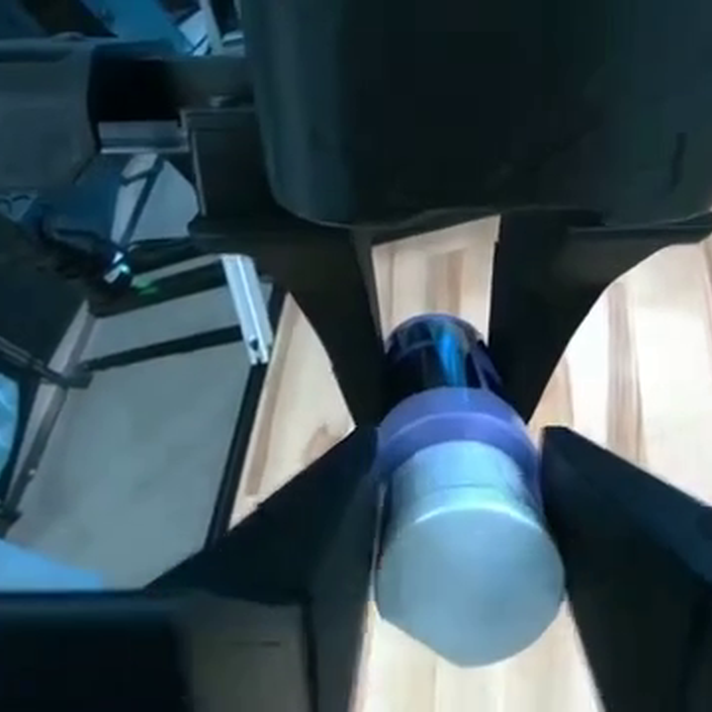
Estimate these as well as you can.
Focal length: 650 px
Can I get the width of the white cap?
[A] 5.5 centimetres [B] 2.5 centimetres [C] 3.7 centimetres
[B]
